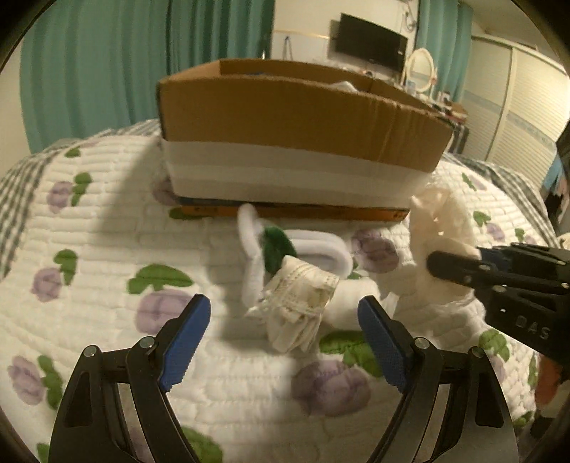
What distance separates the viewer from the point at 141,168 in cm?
19.0

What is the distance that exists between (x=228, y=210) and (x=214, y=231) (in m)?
0.022

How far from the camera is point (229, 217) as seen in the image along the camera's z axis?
182 mm

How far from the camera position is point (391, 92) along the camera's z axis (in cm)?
20.1

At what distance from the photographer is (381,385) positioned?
106 mm

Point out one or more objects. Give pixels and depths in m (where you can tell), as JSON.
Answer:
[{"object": "wardrobe", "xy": [516, 106]}, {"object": "cardboard box", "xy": [299, 118], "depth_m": 0.112}, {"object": "rolled cream cloth", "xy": [301, 303], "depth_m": 0.104}]

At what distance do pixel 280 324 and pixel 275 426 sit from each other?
63 mm

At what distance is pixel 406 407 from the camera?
0.136 ft

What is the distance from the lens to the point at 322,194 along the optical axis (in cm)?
15.7

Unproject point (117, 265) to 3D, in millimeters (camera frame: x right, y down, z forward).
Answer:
(-135, 21, 142)

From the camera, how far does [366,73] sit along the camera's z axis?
1.380 meters

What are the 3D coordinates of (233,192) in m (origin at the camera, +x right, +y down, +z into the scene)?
(-0.035, -0.033, 0.151)

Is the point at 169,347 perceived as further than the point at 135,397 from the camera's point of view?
Yes

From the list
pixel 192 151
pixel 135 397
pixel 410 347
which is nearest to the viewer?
pixel 135 397

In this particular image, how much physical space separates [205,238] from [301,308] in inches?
4.09

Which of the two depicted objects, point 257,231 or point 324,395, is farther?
point 257,231

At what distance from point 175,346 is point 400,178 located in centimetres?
17.9

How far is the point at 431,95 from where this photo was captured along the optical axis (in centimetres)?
157.9
